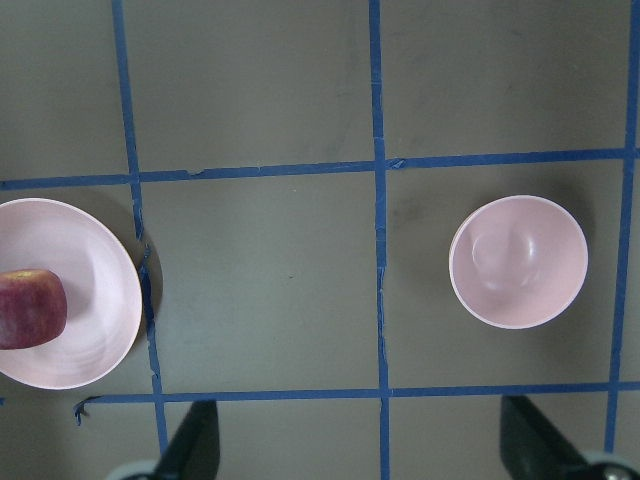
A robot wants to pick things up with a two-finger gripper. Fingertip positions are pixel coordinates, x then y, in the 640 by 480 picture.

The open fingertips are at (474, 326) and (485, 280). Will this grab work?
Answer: Yes

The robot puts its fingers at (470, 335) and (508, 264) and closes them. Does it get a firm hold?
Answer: Yes

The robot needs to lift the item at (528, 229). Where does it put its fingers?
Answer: [[512, 247], [550, 191]]

